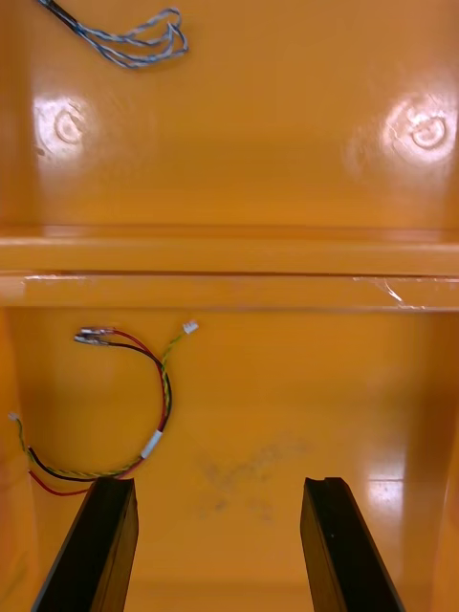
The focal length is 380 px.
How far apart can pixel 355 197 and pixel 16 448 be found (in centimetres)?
27.5

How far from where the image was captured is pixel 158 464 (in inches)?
10.42

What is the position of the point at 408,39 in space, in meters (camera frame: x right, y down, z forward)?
(0.103, -0.147, 0.206)

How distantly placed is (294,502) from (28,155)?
289mm

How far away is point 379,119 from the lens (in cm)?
21.5

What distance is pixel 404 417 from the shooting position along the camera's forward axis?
25.5 cm

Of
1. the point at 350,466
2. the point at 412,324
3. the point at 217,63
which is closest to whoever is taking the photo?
the point at 217,63

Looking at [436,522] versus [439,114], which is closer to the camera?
[439,114]

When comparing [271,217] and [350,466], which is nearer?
[271,217]

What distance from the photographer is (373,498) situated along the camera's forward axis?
0.270 m

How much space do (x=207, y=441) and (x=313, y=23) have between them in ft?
0.858

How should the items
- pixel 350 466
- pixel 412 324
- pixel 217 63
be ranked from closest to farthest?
pixel 217 63 → pixel 412 324 → pixel 350 466

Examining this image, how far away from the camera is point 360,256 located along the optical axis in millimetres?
169

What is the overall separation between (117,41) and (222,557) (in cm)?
34.9

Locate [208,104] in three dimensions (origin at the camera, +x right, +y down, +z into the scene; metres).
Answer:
(-0.007, -0.115, 0.214)

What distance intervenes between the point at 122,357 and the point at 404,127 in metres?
0.221

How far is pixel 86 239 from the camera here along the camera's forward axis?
0.559ft

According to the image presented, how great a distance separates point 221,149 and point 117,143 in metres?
0.061

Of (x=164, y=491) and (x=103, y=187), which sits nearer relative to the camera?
(x=103, y=187)

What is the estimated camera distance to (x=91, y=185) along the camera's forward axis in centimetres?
22.5

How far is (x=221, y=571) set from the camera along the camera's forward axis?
0.285 meters

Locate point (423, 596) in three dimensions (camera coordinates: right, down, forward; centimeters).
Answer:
(15.5, 22.4, 28.8)

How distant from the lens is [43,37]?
0.207 metres
